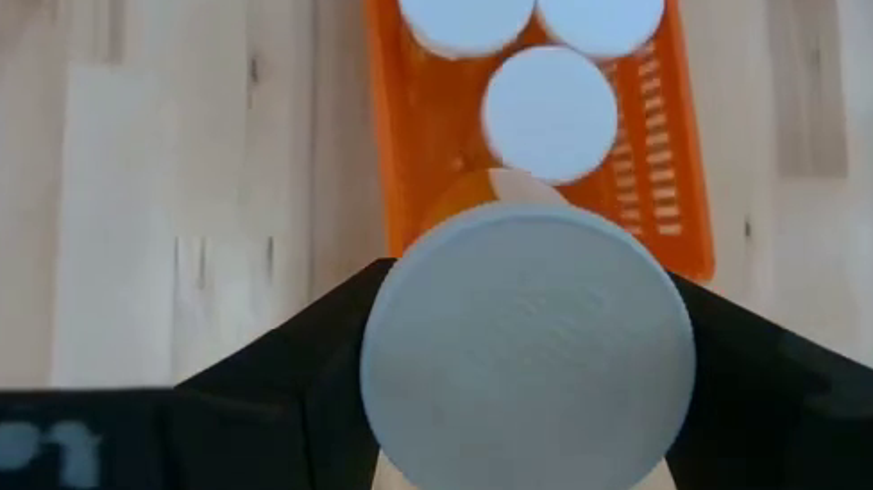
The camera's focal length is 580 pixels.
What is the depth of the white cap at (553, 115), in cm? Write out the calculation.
Physical span ≈ 4.4 cm
Edge pixels: (491, 84), (611, 144)
Span in pixels = √((611 - 491)² + (144 - 84)²) = 134 px
Depth = focal length × physical span / span in pixels = 580 × 4.4 / 134 = 19.0 cm
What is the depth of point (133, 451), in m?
0.036
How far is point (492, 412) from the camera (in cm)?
7.7
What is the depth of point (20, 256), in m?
0.223
